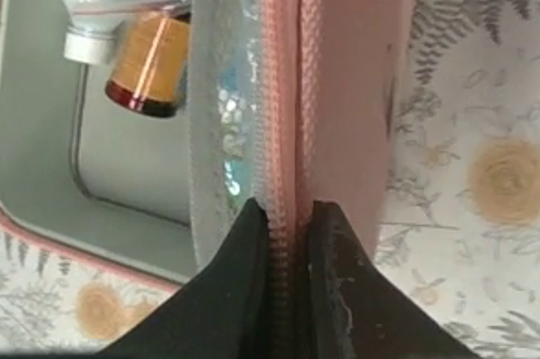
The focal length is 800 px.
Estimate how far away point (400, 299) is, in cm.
9.4
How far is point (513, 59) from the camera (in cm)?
41.0
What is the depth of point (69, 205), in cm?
49.8
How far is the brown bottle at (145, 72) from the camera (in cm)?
45.9
